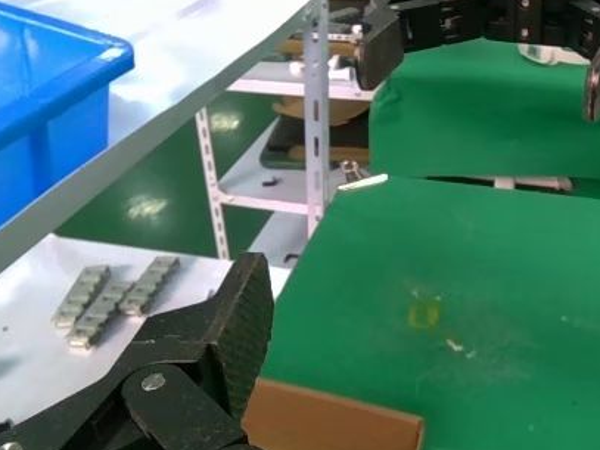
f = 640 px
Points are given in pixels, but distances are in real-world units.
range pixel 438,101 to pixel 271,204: 0.6 m
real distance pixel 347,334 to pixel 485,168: 0.9 m
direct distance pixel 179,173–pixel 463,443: 2.2 m
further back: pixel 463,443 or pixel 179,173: pixel 179,173
